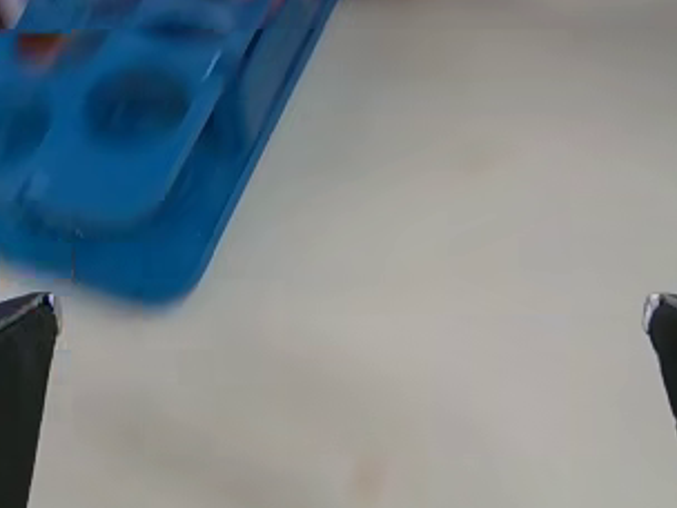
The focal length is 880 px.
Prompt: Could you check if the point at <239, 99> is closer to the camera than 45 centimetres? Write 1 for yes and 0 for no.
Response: 1

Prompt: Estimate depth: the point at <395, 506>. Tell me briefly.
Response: Depth: 21.5 centimetres.

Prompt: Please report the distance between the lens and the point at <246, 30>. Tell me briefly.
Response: Approximately 24.5 centimetres.

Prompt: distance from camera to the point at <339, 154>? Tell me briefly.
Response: Approximately 27.9 centimetres.

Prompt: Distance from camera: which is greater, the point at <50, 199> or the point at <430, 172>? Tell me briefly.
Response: That's the point at <430, 172>.

